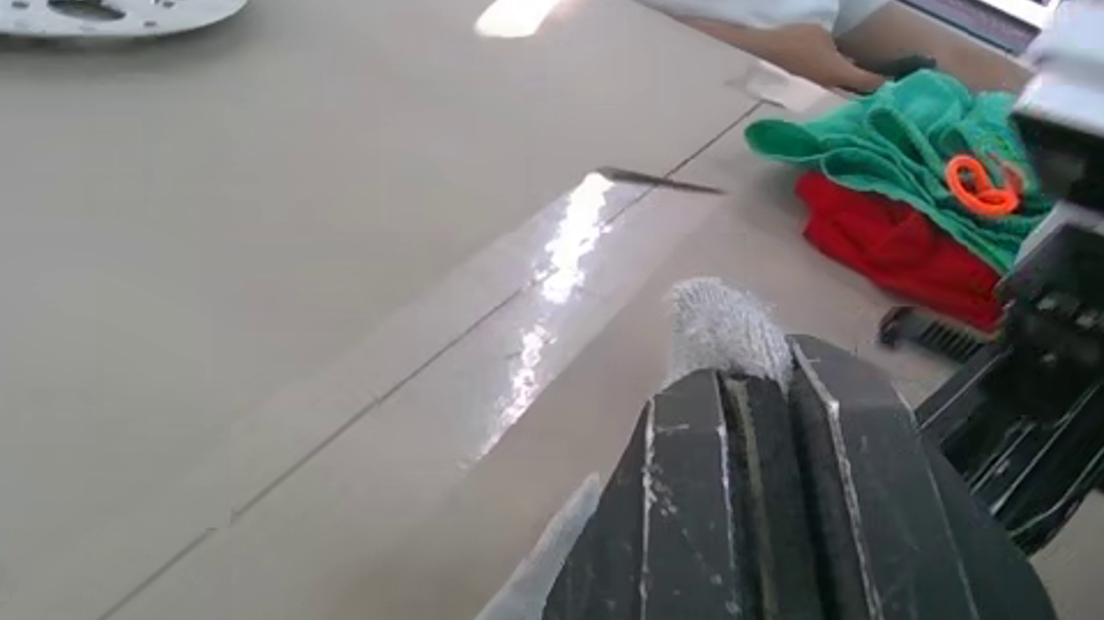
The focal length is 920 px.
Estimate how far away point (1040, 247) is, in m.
0.213
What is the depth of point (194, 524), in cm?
22.0
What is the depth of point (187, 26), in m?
0.419
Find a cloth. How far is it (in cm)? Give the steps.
Location: (881, 238)
Opposite edges: (883, 284), (919, 212)
Size in the image = √((919 − 883)² + (284 − 212)²) = 80 px
Real size ≈ 3.9 cm
Distance = focal length × real size / size in the image = 920 × 3.9 / 80 = 44.9 cm
